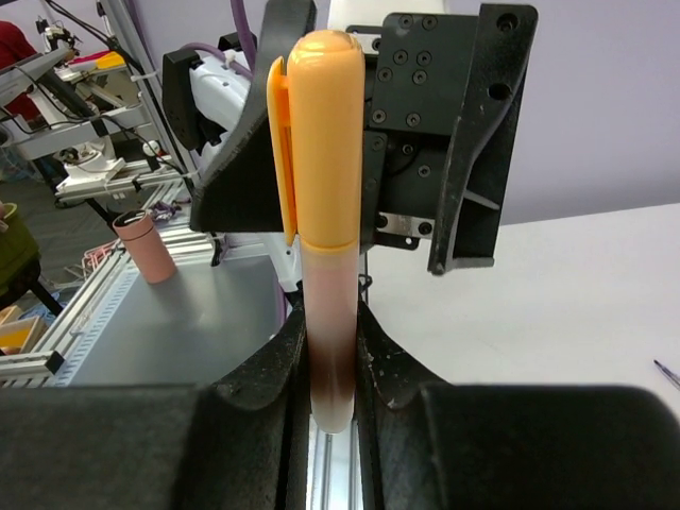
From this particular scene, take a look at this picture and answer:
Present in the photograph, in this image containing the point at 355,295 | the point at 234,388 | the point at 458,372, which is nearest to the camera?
the point at 234,388

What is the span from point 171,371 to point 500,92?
611 mm

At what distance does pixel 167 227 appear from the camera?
0.979m

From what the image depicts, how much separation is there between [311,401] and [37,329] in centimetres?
218.7

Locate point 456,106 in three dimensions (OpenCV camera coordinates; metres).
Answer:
(0.049, -0.062, 0.172)

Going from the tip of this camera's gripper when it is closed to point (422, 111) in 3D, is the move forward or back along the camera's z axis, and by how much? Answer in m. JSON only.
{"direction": "forward", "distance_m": 0.025}

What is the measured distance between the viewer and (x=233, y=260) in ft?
2.706

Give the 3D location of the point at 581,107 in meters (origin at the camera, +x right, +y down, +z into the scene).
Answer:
(0.399, -0.243, 0.673)

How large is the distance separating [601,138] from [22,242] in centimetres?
147.2

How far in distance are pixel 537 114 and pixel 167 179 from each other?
3.163 feet

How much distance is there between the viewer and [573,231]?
70.3cm

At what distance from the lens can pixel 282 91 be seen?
80mm

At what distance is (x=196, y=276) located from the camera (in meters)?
0.804

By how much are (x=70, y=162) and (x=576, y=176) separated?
1313mm

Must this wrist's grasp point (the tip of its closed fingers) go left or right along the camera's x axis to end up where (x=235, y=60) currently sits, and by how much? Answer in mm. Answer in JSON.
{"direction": "left", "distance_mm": 96}

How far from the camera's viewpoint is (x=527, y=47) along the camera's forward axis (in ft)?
0.489

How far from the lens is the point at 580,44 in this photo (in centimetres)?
61.6

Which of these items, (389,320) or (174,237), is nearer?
(389,320)

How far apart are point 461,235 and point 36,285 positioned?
1.514m

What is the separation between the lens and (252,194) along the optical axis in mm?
148

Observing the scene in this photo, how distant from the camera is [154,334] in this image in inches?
27.36

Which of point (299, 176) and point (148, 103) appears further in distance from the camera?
point (148, 103)

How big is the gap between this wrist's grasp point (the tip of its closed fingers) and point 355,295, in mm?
44

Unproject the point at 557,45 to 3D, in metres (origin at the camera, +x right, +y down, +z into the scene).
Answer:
(0.330, -0.317, 0.618)

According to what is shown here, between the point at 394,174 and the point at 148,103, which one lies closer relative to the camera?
the point at 394,174

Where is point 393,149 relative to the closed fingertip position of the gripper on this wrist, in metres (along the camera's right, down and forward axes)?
(0.027, -0.069, 0.039)

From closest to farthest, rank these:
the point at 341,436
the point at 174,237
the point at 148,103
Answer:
the point at 341,436 → the point at 148,103 → the point at 174,237
